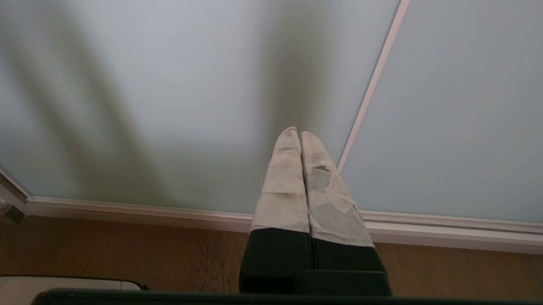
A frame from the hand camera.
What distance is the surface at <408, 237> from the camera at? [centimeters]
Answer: It's roughly 85.8 cm from the lens.
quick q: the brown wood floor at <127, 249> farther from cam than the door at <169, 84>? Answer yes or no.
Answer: yes
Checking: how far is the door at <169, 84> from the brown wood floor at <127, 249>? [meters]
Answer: It comes to 0.570 m.
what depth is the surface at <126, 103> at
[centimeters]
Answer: It's 50.5 cm away.
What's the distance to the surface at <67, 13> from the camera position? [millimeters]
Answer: Somewhere near 379 mm.
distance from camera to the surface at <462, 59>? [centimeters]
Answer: Depth: 41.6 cm.
